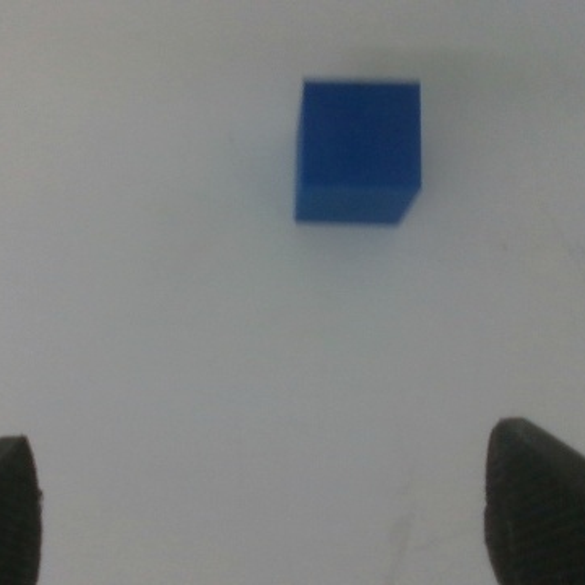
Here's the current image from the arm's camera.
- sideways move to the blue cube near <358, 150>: 42 mm to the right
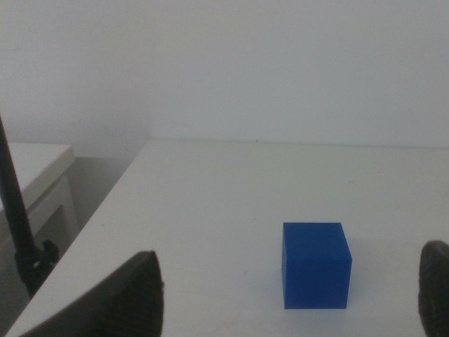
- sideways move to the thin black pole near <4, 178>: 289 mm to the left
